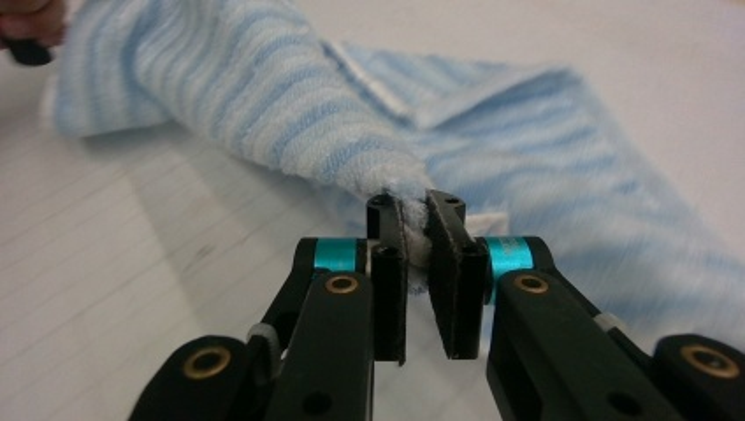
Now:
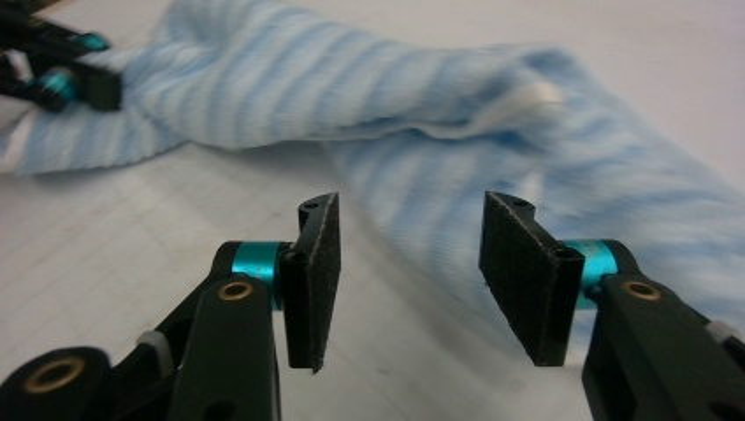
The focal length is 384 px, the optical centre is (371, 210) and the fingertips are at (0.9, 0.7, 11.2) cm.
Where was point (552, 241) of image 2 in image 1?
[465, 237]
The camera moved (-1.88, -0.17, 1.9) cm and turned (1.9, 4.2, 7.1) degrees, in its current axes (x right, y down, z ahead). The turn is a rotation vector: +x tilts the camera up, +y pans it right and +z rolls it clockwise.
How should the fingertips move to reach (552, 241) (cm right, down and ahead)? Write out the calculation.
Match in image 1: (465, 237)
Lens distortion: small
Corrected for the turn = (465, 237) rotated by (-1.9, -4.2, -7.1) degrees = (439, 239)
Parallax in x = 439 − 552 = -113 px
Pixels from centre = 439 − 371 = 68 px
Depth = (focal length × move right − pixels from centre × move ahead) ÷ parallax = (384 × (-1.88) − 68 × 1.9) ÷ (-113) = (-721.92 − 129.2) ÷ (-113) = -851.12 ÷ (-113) = 7.5 cm
Right of the camera = (x − centre x) × depth ÷ focal length = (552 − 371) × 7.5 ÷ 384 = 3.5 cm
Down from the camera = (y − centre y) × depth ÷ focal length = (241 − 210) × 7.5 ÷ 384 = 0.6 cm
Offset = (right, down, depth) − fingertips = (3.5, 0.6, 7.5) − (0.9, 0.7, 11.2) = (2.6, -0.1, -3.7) cm
Between the fingers? maybe
